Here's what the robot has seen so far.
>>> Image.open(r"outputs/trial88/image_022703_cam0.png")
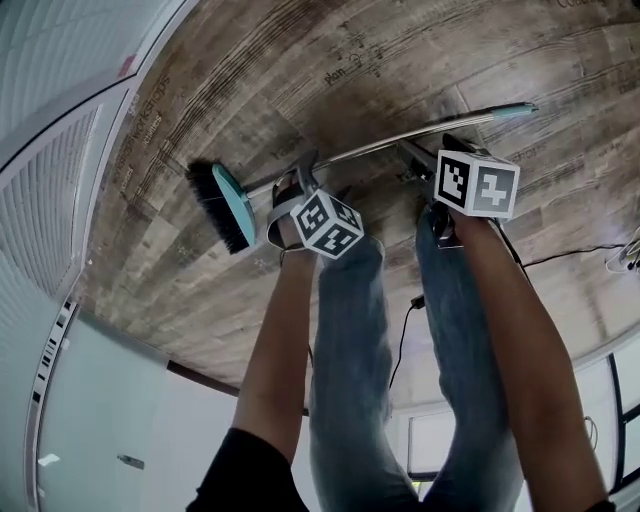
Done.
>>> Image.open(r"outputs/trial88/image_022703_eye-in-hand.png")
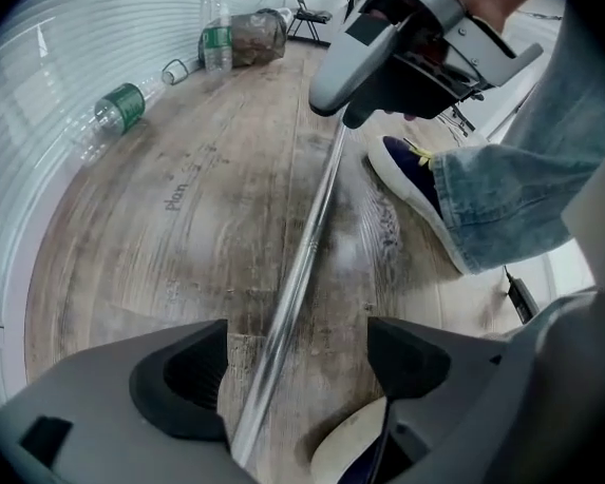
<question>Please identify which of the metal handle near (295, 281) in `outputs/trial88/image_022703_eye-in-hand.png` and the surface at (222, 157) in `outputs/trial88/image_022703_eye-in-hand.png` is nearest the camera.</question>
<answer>The metal handle near (295, 281) in `outputs/trial88/image_022703_eye-in-hand.png`.</answer>
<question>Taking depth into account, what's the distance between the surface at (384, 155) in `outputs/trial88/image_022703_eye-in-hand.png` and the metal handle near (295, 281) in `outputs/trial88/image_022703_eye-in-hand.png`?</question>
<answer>22.1 centimeters.</answer>
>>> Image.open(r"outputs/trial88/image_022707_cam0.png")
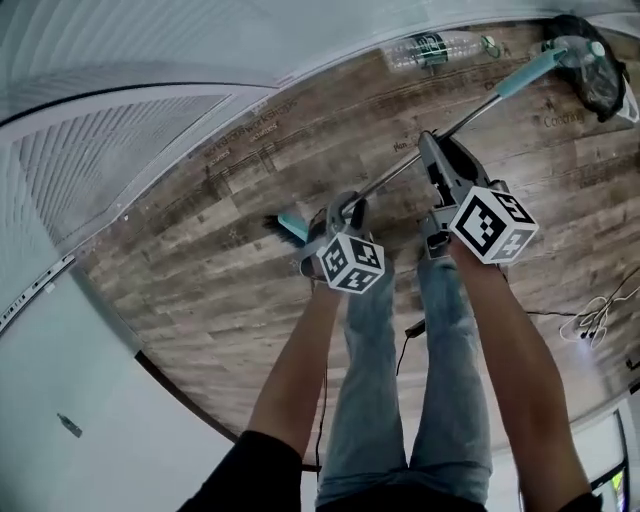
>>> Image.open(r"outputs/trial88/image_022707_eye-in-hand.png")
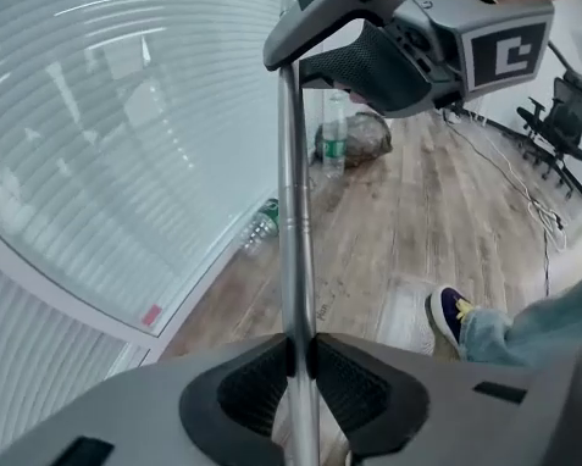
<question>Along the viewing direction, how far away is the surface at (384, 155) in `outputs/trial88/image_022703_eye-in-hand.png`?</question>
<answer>20.8 centimeters.</answer>
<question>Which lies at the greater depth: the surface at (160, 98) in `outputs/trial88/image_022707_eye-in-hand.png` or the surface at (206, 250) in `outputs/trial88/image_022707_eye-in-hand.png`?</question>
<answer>The surface at (206, 250) in `outputs/trial88/image_022707_eye-in-hand.png`.</answer>
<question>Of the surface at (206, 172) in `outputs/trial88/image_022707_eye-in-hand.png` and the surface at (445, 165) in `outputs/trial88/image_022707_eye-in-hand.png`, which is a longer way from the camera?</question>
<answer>The surface at (445, 165) in `outputs/trial88/image_022707_eye-in-hand.png`.</answer>
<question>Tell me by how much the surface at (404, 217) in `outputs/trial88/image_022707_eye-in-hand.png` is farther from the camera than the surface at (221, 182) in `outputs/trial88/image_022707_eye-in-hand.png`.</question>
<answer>12.5 centimeters.</answer>
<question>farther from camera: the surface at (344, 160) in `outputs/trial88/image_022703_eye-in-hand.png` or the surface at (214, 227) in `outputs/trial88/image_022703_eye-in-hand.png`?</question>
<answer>The surface at (344, 160) in `outputs/trial88/image_022703_eye-in-hand.png`.</answer>
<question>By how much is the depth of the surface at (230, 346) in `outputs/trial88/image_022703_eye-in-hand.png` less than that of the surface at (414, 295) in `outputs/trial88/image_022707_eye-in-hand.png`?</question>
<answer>29.2 centimeters.</answer>
